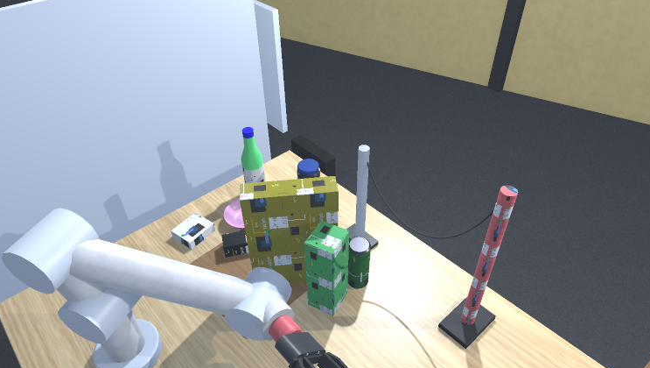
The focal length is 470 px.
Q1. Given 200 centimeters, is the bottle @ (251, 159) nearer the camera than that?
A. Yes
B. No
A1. A

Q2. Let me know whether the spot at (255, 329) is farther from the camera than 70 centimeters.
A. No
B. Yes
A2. B

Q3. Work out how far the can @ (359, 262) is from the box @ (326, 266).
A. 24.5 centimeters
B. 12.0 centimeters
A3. B

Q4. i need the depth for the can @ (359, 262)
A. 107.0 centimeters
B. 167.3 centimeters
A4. A

